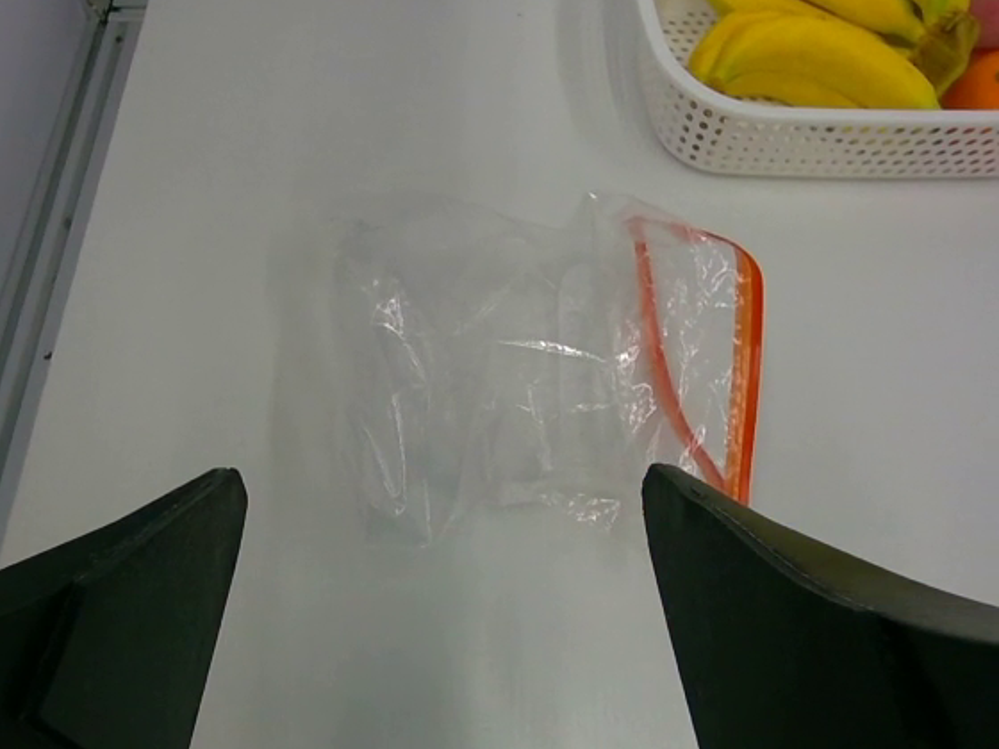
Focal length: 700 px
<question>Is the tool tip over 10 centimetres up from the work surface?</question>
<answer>yes</answer>
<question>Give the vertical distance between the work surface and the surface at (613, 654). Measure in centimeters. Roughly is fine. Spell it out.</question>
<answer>zero centimetres</answer>
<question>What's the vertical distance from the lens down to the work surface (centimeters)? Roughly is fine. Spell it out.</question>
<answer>forty-one centimetres</answer>
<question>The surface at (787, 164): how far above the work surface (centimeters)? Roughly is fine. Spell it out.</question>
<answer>two centimetres</answer>
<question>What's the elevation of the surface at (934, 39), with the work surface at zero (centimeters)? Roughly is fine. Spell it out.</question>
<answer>seven centimetres</answer>
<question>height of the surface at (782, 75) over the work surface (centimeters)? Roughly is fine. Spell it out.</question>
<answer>five centimetres</answer>
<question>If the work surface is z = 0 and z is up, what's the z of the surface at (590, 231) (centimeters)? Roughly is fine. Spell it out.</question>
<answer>zero centimetres</answer>
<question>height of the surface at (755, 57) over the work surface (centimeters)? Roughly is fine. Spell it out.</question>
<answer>six centimetres</answer>
